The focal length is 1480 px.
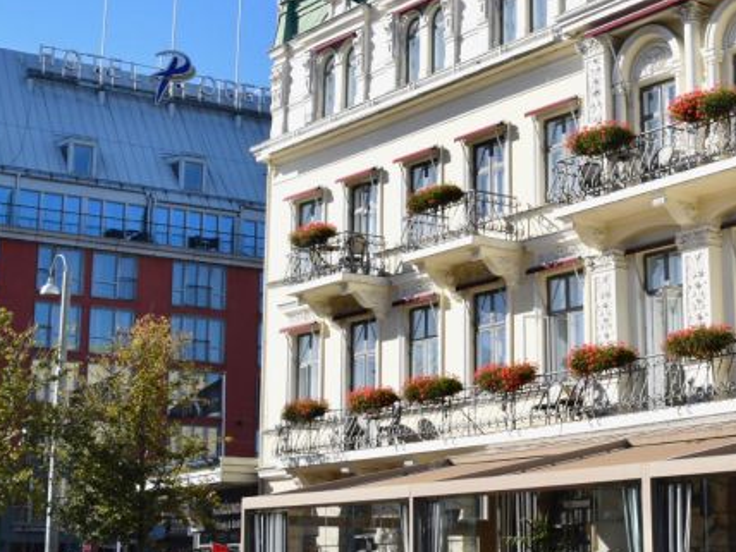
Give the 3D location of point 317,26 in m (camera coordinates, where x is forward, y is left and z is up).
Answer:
(32.74, 1.08, 5.46)

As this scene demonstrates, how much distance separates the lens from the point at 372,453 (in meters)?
27.7

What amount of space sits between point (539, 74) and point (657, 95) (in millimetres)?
3169

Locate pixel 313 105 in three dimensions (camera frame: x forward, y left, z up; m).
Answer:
(32.89, 1.16, 3.74)

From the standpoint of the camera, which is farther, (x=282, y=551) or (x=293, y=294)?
(x=293, y=294)

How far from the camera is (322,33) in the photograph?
107ft

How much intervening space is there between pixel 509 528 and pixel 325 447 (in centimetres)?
1086

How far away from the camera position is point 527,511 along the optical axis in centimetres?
1836

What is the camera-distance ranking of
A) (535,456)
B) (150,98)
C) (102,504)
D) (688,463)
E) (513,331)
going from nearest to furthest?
1. (688,463)
2. (535,456)
3. (513,331)
4. (102,504)
5. (150,98)

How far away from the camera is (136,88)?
238 feet

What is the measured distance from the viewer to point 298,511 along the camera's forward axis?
22578mm

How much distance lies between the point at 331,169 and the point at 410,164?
2.82m

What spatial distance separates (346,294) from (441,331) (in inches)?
106

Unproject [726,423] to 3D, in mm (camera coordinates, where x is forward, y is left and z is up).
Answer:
(20756, -5131, -2132)

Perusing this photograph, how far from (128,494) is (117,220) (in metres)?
37.2

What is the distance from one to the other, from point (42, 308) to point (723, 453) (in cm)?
5320

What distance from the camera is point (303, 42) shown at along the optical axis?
3317cm

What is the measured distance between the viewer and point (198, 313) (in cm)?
6887

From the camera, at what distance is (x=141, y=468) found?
32.4 m

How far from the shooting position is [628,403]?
23.1 metres

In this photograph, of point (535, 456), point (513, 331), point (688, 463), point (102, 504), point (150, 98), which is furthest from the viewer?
point (150, 98)

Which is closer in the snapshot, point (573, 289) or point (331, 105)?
point (573, 289)

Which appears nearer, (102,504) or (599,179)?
(599,179)
